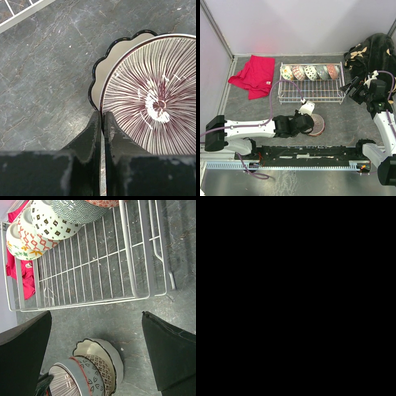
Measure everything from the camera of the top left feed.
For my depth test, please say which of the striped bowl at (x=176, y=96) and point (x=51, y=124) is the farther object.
point (x=51, y=124)
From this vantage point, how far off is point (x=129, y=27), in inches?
10.3 in
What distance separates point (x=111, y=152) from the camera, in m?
0.075 m
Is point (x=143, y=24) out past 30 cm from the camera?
no
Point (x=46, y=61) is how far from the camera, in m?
0.273 m
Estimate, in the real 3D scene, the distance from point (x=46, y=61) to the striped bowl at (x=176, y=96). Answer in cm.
18.5 cm
